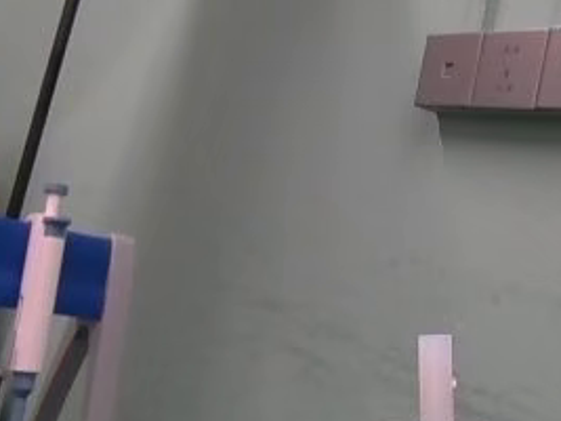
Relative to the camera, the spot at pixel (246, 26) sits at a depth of 1.35 metres.
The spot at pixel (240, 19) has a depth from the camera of 1.37 metres.
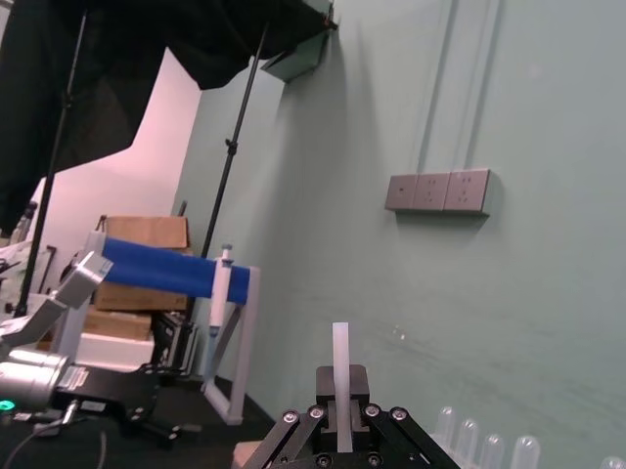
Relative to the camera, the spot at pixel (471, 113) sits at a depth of 0.86 metres.
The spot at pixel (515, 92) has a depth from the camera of 0.79 metres.
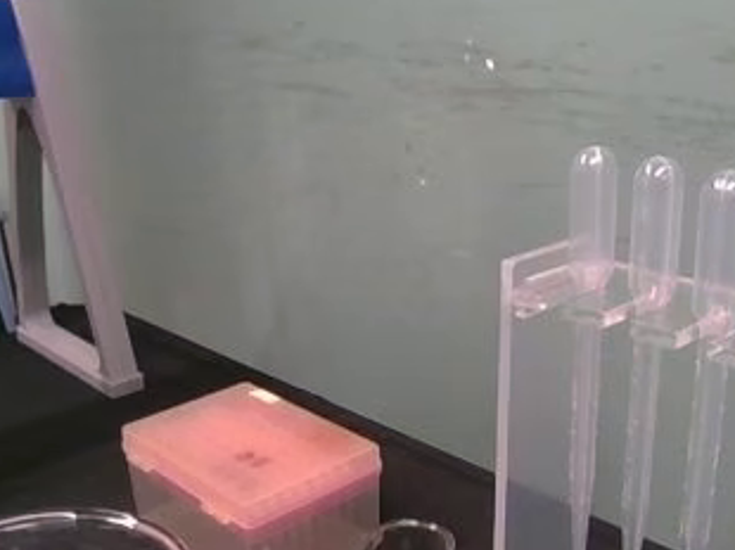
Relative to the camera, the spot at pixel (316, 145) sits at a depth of 1.02 metres.
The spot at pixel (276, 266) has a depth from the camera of 1.13 metres.
